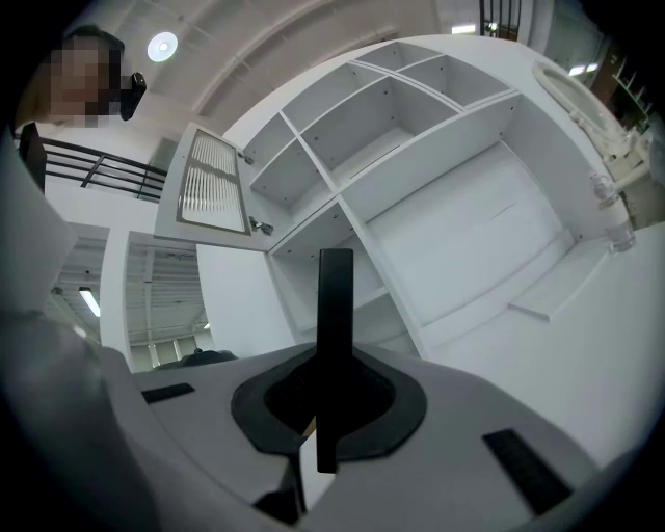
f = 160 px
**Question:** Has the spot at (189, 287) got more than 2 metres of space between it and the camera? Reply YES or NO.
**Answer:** YES

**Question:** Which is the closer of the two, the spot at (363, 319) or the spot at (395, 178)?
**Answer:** spot at (395, 178)

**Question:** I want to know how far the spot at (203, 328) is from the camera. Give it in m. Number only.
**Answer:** 4.589

